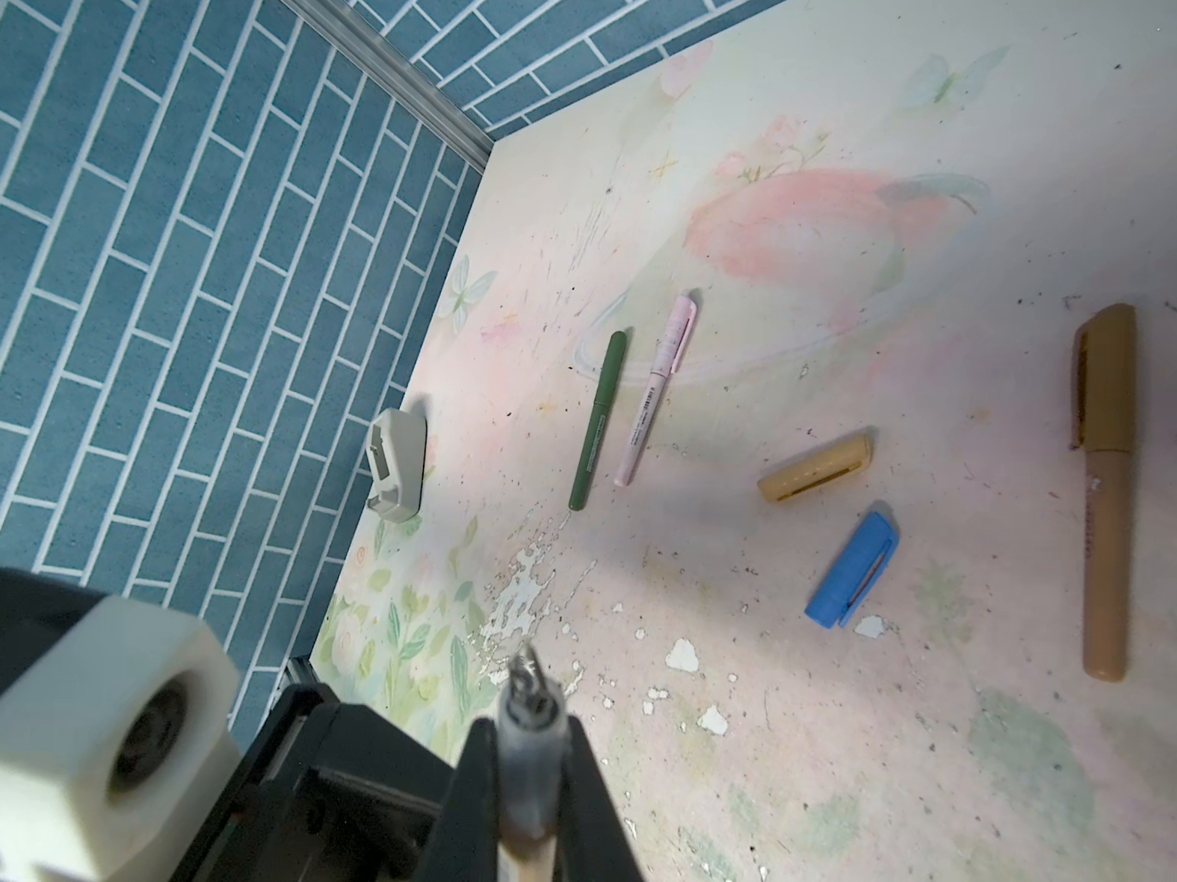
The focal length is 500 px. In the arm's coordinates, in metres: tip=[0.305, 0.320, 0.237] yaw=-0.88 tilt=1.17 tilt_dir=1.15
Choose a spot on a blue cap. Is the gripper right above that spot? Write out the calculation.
Blue cap: pixel (864, 559)
Going straight down, the gripper lands at: (874, 745)
Offset right in the image ≈ 0.022 m
Offset up in the image ≈ 0.074 m
Image right, in the arm's axes = (cos(yaw), sin(yaw)) = (cos(-0.88), sin(-0.88)) = (0.637, -0.771)
Image up, in the arm's axes = (-sin(yaw), cos(yaw)) = (0.771, 0.637)
Move = offset right * image right + offset up * image up = 0.022 * (0.637, -0.771) + 0.074 * (0.771, 0.637) = (0.071, 0.030) m
New position = tip + move = (0.305, 0.320) + (0.071, 0.030) = (0.376, 0.350) m
Length of the move = sqrt(0.071^2 + 0.030^2) = 0.077 m
Lined up (within 0.02 m)? 0.077 >= 0.02, so no
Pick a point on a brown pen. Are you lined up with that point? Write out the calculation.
Brown pen: pixel (1103, 370)
Going straight down, the gripper lands at: (874, 745)
Offset right in the image ≈ 0.124 m
Offset up in the image ≈ 0.123 m
Image right, in the arm's axes = (cos(yaw), sin(yaw)) = (cos(-0.88), sin(-0.88)) = (0.637, -0.771)
Image up, in the arm's axes = (-sin(yaw), cos(yaw)) = (0.771, 0.637)
Move = offset right * image right + offset up * image up = 0.124 * (0.637, -0.771) + 0.123 * (0.771, 0.637) = (0.174, -0.017) m
New position = tip + move = (0.305, 0.320) + (0.174, -0.017) = (0.479, 0.303) m
Length of the move = sqrt(0.174^2 + (-0.017)^2) = 0.175 m
Lined up (within 0.02 m)? 0.175 >= 0.02, so no
